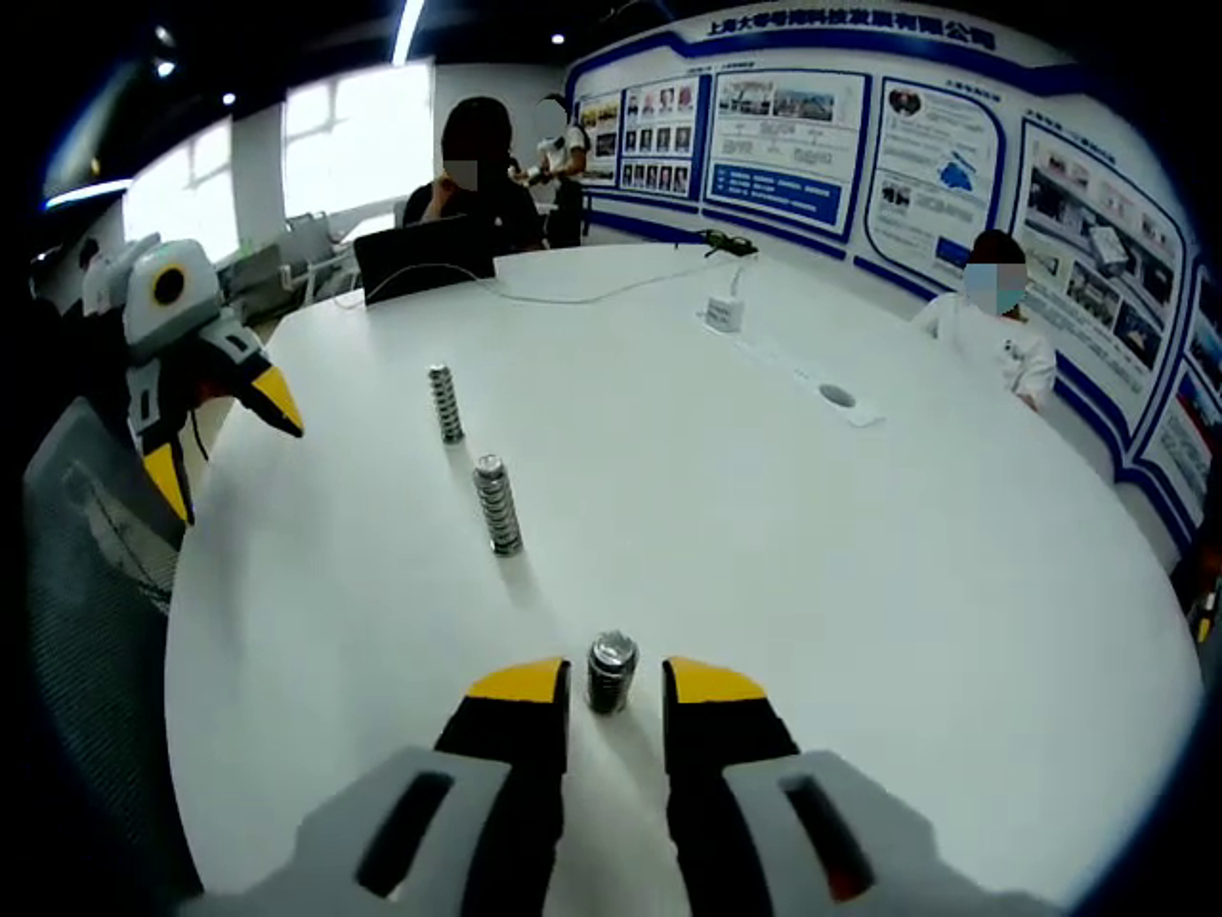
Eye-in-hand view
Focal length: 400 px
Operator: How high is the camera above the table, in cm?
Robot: 16.9 cm.
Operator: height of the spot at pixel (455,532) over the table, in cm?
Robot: 0.0 cm.
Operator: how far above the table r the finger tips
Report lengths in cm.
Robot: 3.9 cm.
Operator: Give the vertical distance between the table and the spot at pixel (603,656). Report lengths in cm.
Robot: 5.7 cm.
